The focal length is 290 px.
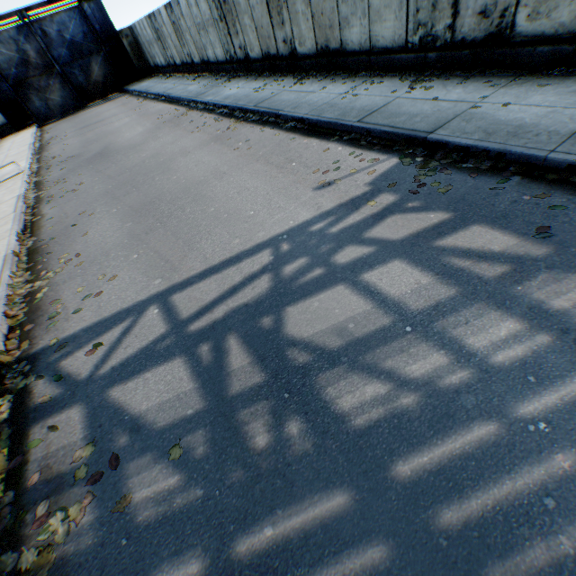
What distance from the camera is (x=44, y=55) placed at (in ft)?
73.7

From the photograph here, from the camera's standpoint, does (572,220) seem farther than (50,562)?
Yes

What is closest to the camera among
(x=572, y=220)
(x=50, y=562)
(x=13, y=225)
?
(x=50, y=562)

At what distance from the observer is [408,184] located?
183 inches

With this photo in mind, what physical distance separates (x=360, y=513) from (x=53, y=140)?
23.2 m

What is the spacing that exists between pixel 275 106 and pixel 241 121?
4.34ft

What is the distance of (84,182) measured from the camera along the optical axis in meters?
9.52

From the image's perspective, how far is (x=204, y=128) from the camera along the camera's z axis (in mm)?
10133

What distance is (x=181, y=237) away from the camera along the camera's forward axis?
5391mm

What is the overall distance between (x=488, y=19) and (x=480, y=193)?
4.70 m

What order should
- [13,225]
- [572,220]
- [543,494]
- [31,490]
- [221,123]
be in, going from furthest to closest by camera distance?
[221,123] → [13,225] → [572,220] → [31,490] → [543,494]

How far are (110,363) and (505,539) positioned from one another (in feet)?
13.6

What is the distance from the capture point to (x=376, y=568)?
186cm

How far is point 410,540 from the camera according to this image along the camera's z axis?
6.23 ft

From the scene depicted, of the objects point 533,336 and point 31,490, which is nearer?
point 533,336

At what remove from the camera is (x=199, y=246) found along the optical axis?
16.5ft

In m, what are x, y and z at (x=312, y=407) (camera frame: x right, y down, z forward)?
(0.23, 1.10, 2.65)

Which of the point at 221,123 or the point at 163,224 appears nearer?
the point at 163,224

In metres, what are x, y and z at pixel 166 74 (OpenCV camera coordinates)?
(-9.60, -16.95, 22.84)

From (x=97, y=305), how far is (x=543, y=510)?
5.56m

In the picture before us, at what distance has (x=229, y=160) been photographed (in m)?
7.41

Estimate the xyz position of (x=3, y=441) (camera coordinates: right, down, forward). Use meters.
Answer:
(-3.24, 1.75, 3.28)

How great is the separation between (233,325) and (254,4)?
43.8ft
